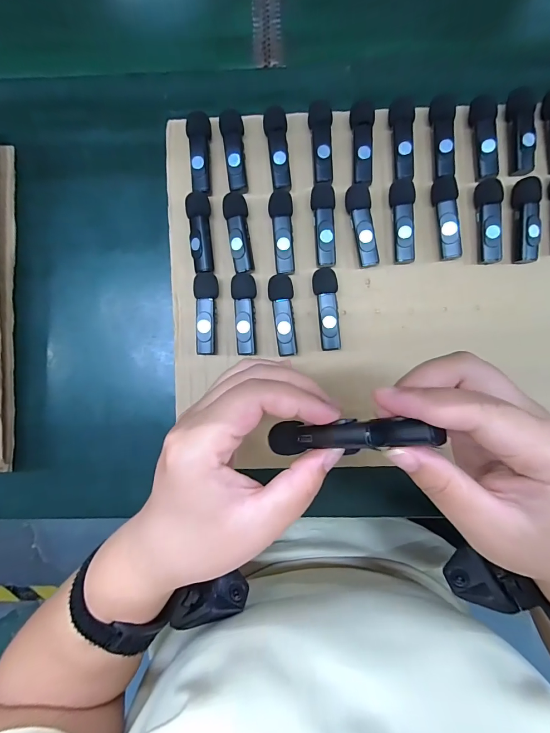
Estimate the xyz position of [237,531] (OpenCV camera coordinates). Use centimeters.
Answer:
(-1.7, 7.6, 16.3)

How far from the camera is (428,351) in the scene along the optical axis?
0.28m

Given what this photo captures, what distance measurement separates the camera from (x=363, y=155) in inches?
10.60

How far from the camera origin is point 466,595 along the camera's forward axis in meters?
0.23

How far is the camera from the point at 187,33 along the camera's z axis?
0.35m

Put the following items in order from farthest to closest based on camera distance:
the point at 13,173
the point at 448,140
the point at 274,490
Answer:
1. the point at 13,173
2. the point at 448,140
3. the point at 274,490

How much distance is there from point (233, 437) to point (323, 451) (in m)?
0.05

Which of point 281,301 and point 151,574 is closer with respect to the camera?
point 151,574

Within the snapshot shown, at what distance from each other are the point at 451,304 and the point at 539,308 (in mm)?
71

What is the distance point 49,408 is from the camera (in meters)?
0.32

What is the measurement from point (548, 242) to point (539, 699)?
0.30 m

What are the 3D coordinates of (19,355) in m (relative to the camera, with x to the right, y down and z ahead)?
(-0.235, -0.010, 0.316)

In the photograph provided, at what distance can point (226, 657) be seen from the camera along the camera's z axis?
20.4 cm

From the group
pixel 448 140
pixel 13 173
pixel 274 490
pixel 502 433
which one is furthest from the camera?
pixel 13 173

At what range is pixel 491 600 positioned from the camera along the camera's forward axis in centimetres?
22.6

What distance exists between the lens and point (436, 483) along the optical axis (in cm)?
16.0

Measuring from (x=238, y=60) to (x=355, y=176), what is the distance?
0.583 feet

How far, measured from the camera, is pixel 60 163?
307mm

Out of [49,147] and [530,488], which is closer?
[530,488]

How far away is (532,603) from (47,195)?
0.48 metres

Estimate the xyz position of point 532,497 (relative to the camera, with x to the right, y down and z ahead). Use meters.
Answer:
(0.109, 0.055, 0.151)

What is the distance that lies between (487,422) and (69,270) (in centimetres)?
34.1

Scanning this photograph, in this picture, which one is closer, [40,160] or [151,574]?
[151,574]
